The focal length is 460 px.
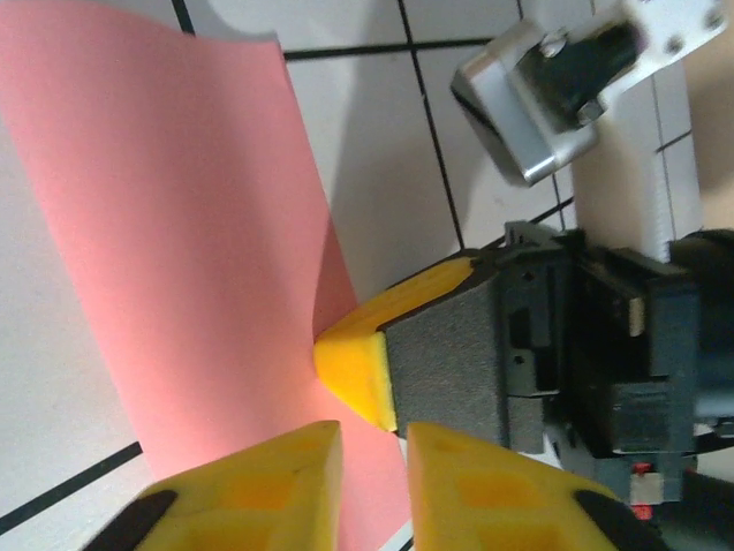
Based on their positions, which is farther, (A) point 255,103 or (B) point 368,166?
(B) point 368,166

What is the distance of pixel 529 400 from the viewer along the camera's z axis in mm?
135

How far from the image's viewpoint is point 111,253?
12.3 cm

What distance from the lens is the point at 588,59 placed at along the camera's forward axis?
112 millimetres

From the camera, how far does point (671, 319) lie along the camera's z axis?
9.8cm

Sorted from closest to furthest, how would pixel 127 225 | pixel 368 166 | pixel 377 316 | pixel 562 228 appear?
pixel 127 225
pixel 377 316
pixel 368 166
pixel 562 228

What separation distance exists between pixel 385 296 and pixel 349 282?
0.049ft

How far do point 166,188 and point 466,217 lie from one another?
0.139 metres

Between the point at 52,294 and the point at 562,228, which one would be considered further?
the point at 562,228

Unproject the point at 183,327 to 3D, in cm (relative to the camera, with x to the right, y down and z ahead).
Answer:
(-5.5, 1.6, 13.5)

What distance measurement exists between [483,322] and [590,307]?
31mm

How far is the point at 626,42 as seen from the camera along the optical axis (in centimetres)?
10.9

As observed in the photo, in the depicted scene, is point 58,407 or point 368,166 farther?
point 368,166

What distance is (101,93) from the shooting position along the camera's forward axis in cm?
12.2

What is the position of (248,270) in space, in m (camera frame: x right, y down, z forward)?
(-0.039, -0.002, 0.149)

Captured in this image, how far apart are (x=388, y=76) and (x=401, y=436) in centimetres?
14.2

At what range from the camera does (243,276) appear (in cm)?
14.8

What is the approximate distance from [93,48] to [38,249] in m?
0.056

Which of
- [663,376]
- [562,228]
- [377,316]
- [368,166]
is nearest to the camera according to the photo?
[663,376]

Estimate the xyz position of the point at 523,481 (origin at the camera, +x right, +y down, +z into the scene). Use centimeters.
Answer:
(2.4, 3.1, 6.9)

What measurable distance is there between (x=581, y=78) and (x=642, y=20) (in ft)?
0.055

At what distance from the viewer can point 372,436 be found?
18.2 centimetres

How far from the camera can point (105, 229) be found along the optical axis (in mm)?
122
